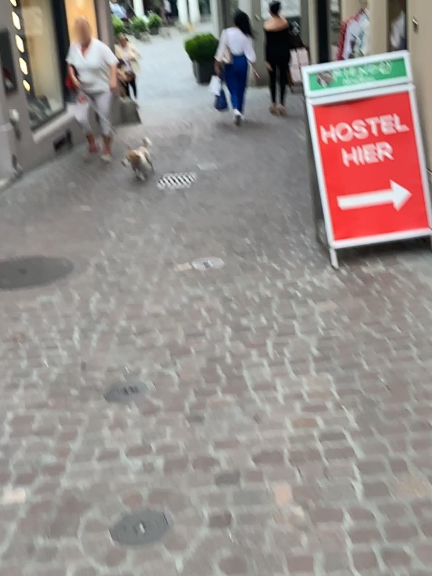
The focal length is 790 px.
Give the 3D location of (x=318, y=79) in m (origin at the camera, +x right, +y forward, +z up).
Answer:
(0.62, 4.72, 1.26)

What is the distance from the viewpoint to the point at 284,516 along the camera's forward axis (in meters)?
2.43

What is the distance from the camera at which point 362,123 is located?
15.3 ft

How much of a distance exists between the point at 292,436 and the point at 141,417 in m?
0.62

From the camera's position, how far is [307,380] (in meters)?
3.25

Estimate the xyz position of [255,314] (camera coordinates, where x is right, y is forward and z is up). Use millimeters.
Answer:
(201, 4029, -135)

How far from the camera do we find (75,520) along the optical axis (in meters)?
2.52

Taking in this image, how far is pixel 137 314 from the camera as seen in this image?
13.7 feet

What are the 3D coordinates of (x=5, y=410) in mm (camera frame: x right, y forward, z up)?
(-872, 3259, -506)

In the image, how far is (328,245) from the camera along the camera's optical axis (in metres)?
4.76

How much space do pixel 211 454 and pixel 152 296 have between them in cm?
176

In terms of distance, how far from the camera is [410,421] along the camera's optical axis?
2.86m

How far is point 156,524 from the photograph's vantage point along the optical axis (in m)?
2.47

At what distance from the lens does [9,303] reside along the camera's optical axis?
14.8ft
